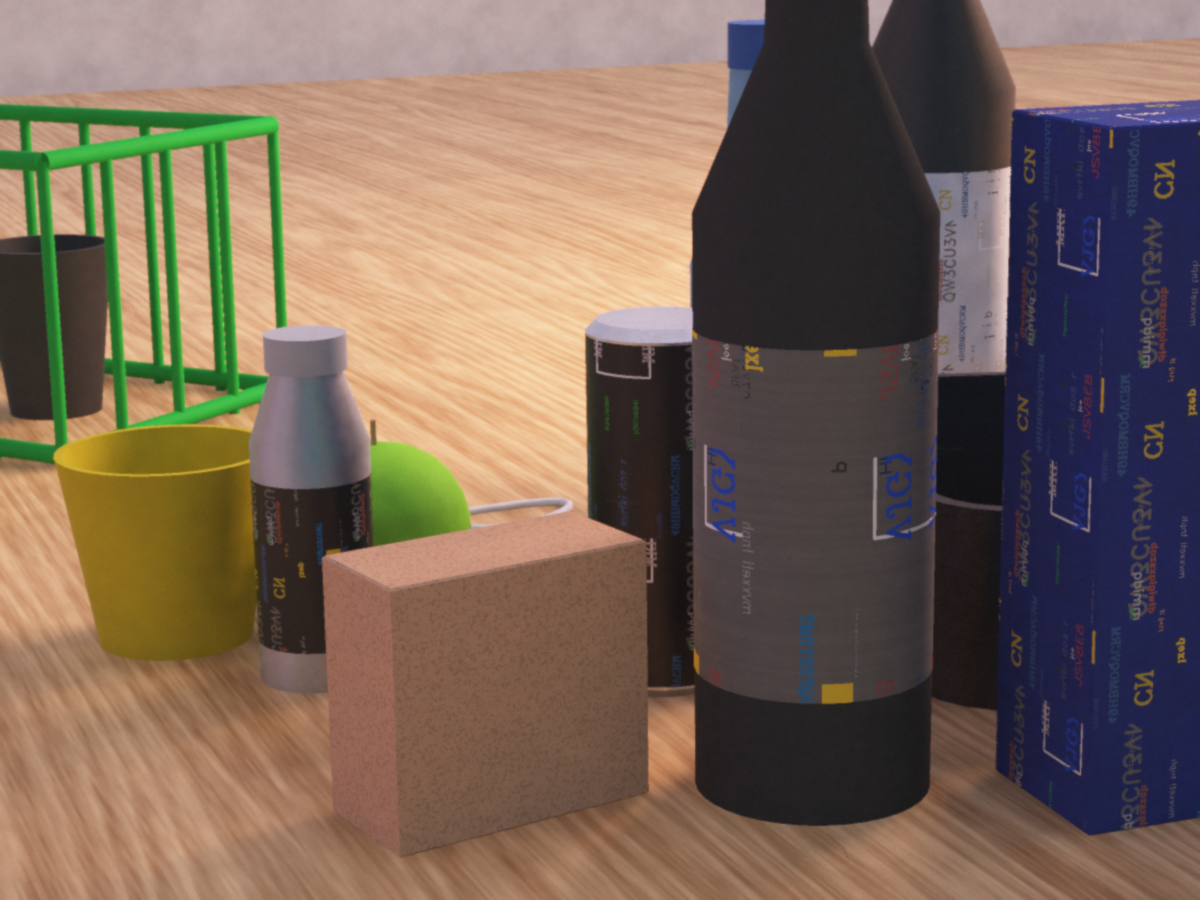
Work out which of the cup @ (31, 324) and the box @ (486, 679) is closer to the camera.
box
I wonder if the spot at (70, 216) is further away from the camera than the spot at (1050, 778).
yes
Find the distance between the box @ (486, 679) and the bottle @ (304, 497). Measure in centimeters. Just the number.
15.3
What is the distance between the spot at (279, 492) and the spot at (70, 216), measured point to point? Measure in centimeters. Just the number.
131.2
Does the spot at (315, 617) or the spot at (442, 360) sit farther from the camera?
spot at (442, 360)
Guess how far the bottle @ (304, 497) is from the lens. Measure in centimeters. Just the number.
85.5
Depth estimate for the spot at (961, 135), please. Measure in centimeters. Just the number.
110.6
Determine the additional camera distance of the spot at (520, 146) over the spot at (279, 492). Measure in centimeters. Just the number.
172.2
